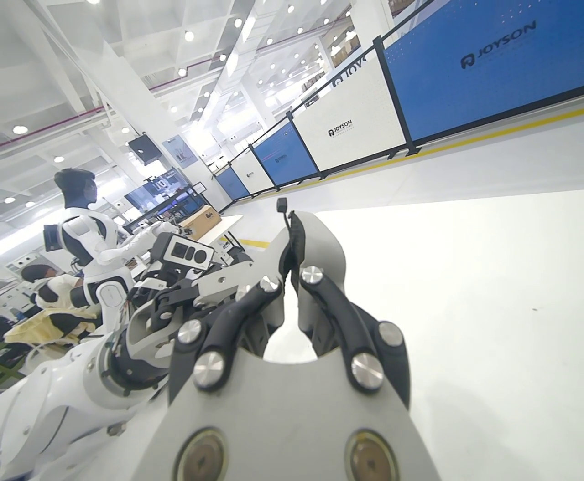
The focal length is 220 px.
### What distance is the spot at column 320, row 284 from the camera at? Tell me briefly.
It's roughly 0.1 meters from the lens.

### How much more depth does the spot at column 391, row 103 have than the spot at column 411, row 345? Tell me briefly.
The gap is 1.8 meters.

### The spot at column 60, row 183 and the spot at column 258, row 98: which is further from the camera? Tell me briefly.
The spot at column 258, row 98 is further away.

